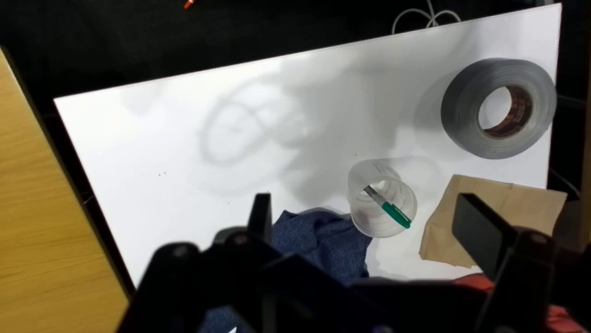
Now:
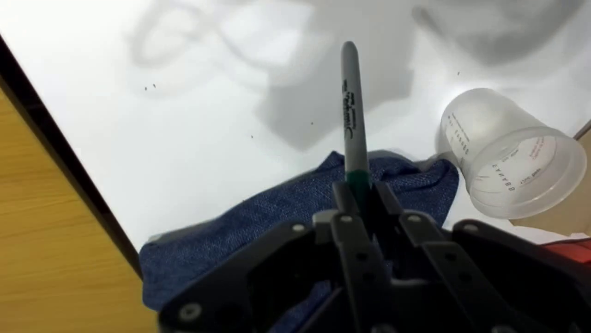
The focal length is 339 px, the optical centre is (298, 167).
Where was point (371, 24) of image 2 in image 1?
[294, 129]
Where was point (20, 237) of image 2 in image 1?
[53, 294]
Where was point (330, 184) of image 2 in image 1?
[283, 231]
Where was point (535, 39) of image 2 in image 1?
[393, 132]
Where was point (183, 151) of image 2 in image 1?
[181, 216]
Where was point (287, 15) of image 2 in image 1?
[245, 126]
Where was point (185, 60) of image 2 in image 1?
[184, 155]
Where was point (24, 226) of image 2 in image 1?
[58, 283]
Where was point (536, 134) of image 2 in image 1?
[384, 183]
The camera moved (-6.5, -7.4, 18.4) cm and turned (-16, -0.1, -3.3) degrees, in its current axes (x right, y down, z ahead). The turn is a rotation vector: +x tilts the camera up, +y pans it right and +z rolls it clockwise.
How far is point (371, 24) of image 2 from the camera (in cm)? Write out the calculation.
Same point in image 1: (294, 129)
Lens distortion: small
Without the rotation = (294, 129) rotated by (16, 0.1, 3.3) degrees = (300, 27)
Parallax in x = 300 − 371 = -71 px
Pixels from centre = 300 − 298 = 2 px
Depth = (focal length × move right − pixels from centre × move ahead) / parallax = (339 × (-6.5) − 2 × 18.4) / (-71) = (-2203.5 − 36.8) / (-71) = -2240.3 / (-71) = 31.6 cm
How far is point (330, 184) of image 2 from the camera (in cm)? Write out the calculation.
Same point in image 1: (283, 231)
Lens distortion: small
Without the rotation = (283, 231) rotated by (16, 0.1, 3.3) degrees = (283, 135)
Parallax in y = 135 − 184 = -49 px
Pixels from centre = 135 − 167 = -32 px
Depth = (focal length × move down − pixels from centre × move ahead) / parallax = (339 × (-7.4) − (-32) × 18.4) / (-49) = (-2508.6 − (-588.8)) / (-49) = -1919.8 / (-49) = 39.2 cm
